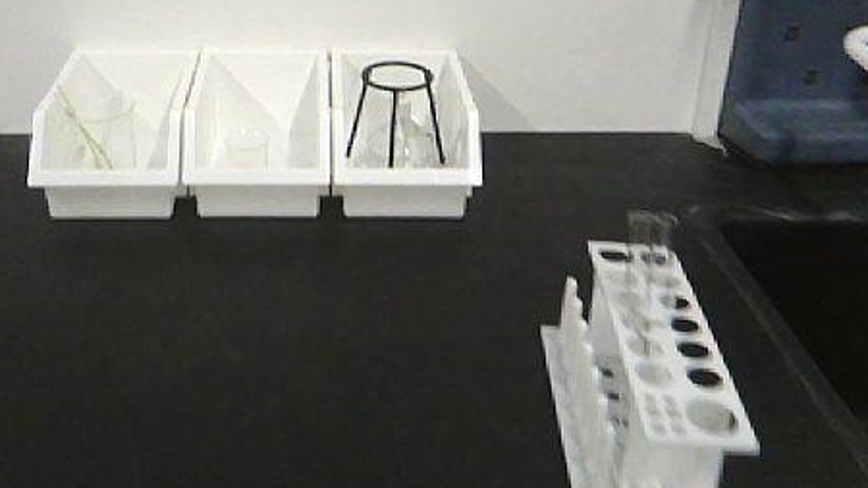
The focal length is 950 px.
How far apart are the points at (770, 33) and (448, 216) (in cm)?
47.4
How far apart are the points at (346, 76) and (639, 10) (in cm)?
36.7
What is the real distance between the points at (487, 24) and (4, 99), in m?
0.613
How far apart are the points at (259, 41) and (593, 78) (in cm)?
41.8
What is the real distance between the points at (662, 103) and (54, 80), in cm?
76.9
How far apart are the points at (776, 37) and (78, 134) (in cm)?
83.6
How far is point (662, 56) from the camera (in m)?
1.184
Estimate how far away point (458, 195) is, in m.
1.010
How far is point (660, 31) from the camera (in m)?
1.172
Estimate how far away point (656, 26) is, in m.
1.169
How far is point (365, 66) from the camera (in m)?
1.171
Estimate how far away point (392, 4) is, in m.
1.151
